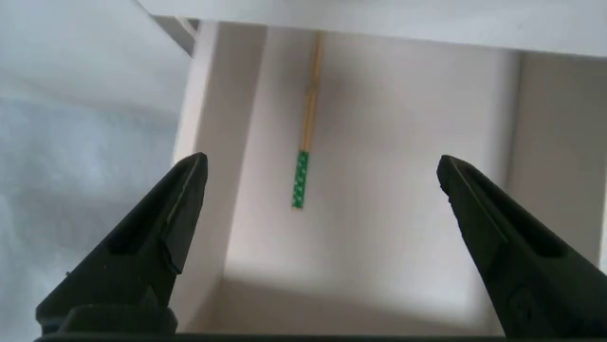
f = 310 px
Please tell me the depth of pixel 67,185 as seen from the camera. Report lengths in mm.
805 millimetres

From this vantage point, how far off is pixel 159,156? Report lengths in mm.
759 millimetres

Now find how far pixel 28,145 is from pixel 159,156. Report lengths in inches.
15.0 inches

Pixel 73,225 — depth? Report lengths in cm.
80.3 centimetres

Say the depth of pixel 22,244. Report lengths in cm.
82.8 centimetres

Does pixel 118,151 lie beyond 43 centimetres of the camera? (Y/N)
Y

